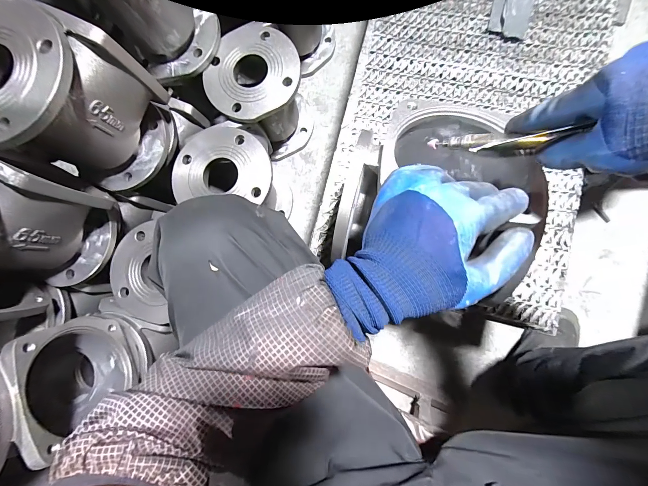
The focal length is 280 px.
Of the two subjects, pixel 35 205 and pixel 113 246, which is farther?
pixel 113 246

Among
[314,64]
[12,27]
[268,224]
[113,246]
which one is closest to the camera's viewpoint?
[268,224]

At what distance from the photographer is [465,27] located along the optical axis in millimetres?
480

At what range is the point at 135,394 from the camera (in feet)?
0.636

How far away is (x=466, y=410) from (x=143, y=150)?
81.0cm

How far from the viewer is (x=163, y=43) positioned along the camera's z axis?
0.469 m

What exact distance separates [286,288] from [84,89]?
394 millimetres

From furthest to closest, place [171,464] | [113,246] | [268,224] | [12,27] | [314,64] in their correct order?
[314,64] > [113,246] > [12,27] > [268,224] > [171,464]

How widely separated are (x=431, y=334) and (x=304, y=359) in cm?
53.0

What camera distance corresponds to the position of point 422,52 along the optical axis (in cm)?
48.7

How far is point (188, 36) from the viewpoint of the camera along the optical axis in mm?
493

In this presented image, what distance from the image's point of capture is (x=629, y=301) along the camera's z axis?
607mm

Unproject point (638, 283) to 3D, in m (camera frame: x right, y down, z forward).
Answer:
(0.672, 0.087, 0.611)

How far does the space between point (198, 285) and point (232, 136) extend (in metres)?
0.340

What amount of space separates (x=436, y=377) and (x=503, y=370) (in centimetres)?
13.2

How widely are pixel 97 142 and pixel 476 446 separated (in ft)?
2.091

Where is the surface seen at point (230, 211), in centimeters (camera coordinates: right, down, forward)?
(-8.8, -2.9, 26.5)

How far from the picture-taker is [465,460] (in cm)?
30.6

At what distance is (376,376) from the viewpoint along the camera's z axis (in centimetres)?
61.0

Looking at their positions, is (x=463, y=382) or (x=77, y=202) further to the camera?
(x=463, y=382)

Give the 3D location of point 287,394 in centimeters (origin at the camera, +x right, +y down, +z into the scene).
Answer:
(-2.7, 11.0, 20.7)

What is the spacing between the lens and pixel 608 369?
0.360 metres
